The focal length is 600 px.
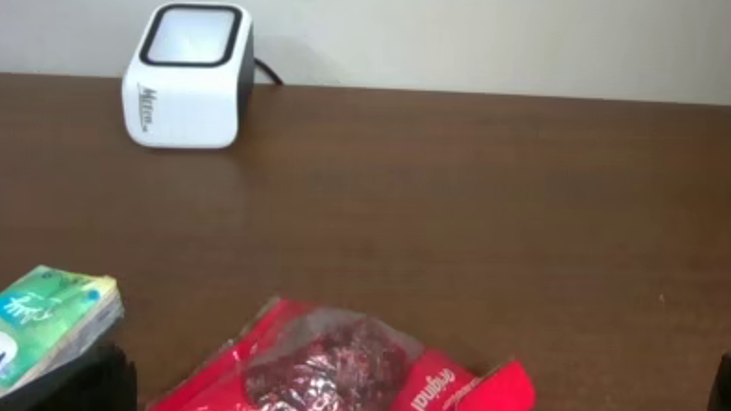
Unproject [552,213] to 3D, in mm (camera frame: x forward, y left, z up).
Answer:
(436, -139, -6)

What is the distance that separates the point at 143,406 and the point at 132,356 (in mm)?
35

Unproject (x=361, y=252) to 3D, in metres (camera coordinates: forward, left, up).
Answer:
(0.398, 0.001, -0.030)

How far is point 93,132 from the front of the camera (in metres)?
0.53

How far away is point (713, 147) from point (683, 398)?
0.32 metres

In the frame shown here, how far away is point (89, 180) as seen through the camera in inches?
18.40

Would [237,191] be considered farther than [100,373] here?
Yes

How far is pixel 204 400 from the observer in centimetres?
26.2

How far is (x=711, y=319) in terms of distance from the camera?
344mm

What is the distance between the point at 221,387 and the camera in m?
0.27

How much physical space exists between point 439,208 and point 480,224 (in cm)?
3.4

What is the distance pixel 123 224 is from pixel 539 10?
1.361 feet

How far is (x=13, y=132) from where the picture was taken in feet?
1.74

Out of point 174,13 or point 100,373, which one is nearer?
point 100,373

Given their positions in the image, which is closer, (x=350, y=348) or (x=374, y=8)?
(x=350, y=348)

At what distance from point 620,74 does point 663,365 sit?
0.37 metres

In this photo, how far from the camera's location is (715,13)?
0.55 m

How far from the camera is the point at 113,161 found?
0.49 m

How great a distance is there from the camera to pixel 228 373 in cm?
27.8

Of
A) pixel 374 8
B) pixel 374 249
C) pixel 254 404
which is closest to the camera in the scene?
pixel 254 404

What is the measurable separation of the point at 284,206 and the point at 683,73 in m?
0.44

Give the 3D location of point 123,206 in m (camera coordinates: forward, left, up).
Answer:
(0.439, 0.169, 0.000)

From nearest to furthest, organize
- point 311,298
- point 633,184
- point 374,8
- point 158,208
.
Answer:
point 311,298, point 158,208, point 633,184, point 374,8
